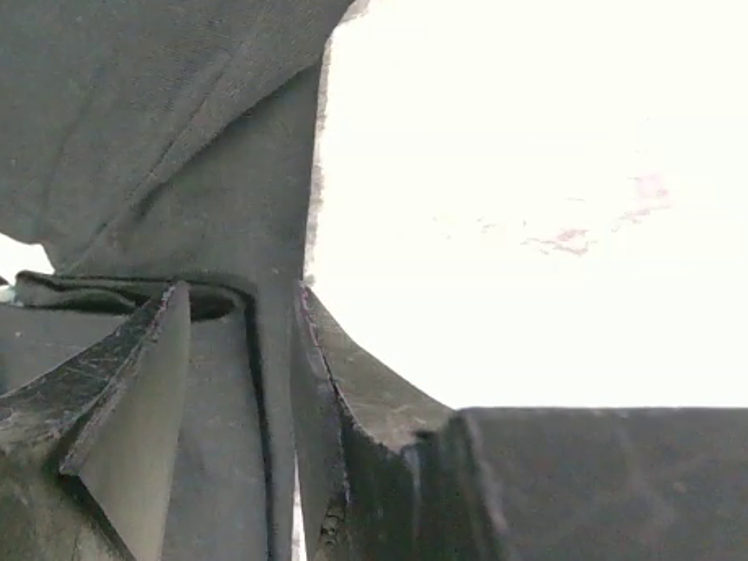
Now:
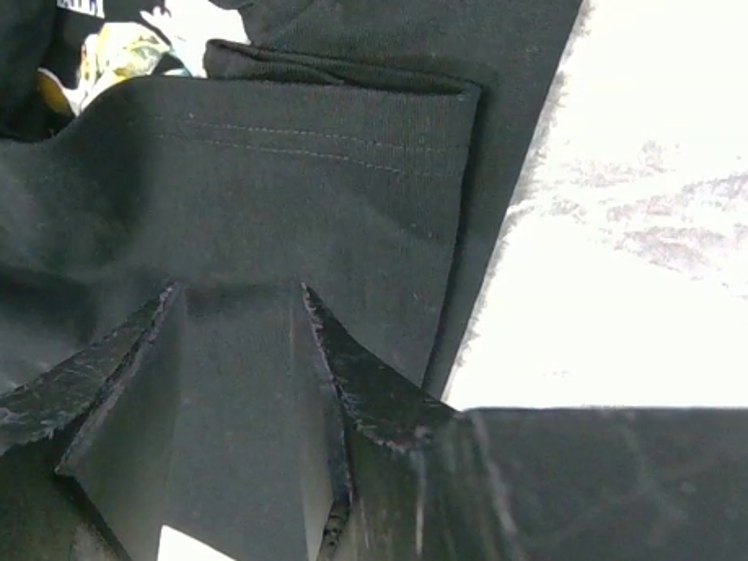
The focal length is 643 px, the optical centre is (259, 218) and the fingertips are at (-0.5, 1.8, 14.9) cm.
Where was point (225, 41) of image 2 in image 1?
[32, 272]
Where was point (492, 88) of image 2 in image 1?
[255, 296]
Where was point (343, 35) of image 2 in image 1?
[126, 262]
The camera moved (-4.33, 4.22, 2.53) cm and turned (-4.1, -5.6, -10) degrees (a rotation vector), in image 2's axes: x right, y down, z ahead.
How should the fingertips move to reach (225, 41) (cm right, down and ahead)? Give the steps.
Same point in image 1: (32, 272)
Lens distortion: small
With the camera's turn undone = (32, 272) rotated by (4.1, 5.6, 10) degrees = (99, 192)
Parallax in y = 192 − 41 = 151 px
Pixels from centre = 192 − 218 = -26 px
Depth = (focal length × move down − pixels from centre × move ahead) ÷ parallax = (643 × 4.22 − (-26) × 2.53) ÷ 151 = (2713.46 − (-65.78)) ÷ 151 = 2779.24 ÷ 151 = 18.4 cm
Right of the camera = (x − centre x) × depth ÷ focal length = (225 − 259) × 18.4 ÷ 643 = -1.0 cm
Down from the camera = (y − centre y) × depth ÷ focal length = (41 − 218) × 18.4 ÷ 643 = -5.1 cm
From the fingertips = (right, down, depth) − fingertips = (-1.0, -5.1, 18.4) − (-0.5, 1.8, 14.9) = (-0.5, -6.9, 3.5) cm
Between the fingers? no
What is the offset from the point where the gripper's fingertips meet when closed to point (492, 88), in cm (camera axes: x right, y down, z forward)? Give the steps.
Same point in image 1: (255, 296)
Lens distortion: small
With the camera's turn undone = (255, 296) rotated by (4.1, 5.6, 10) degrees = (308, 254)
Parallax in x = 308 − 492 = -184 px
Pixels from centre = 308 − 259 = 49 px
Depth = (focal length × move right − pixels from centre × move ahead) ÷ parallax = (643 × (-4.33) − 49 × 2.53) ÷ (-184) = (-2784.19 − 123.97) ÷ (-184) = -2908.16 ÷ (-184) = 15.8 cm
Right of the camera = (x − centre x) × depth ÷ focal length = (492 − 259) × 15.8 ÷ 643 = 5.7 cm
Down from the camera = (y − centre y) × depth ÷ focal length = (88 − 218) × 15.8 ÷ 643 = -3.2 cm
From the fingertips = (right, down, depth) − fingertips = (5.7, -3.2, 15.8) − (-0.5, 1.8, 14.9) = (6.2, -5.0, 0.9) cm
Between the fingers? no
